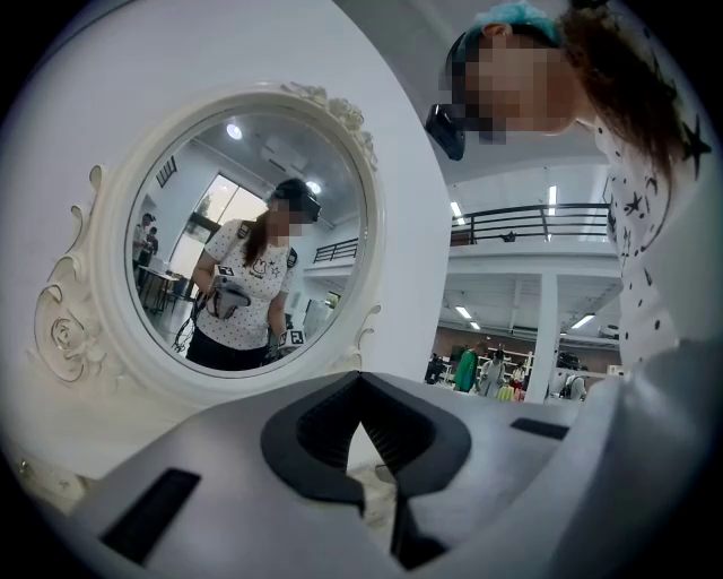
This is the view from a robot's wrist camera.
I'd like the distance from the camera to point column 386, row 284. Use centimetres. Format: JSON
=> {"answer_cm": 46.3}
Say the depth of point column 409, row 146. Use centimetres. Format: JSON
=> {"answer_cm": 56.1}
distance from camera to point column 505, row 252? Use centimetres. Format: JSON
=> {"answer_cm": 218.6}
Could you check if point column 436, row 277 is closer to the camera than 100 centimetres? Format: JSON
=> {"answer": true}
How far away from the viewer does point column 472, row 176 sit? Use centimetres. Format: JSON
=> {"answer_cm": 338.0}
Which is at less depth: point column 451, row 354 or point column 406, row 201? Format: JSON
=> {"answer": "point column 406, row 201"}
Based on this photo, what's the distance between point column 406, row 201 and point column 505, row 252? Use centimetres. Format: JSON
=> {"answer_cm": 270.5}
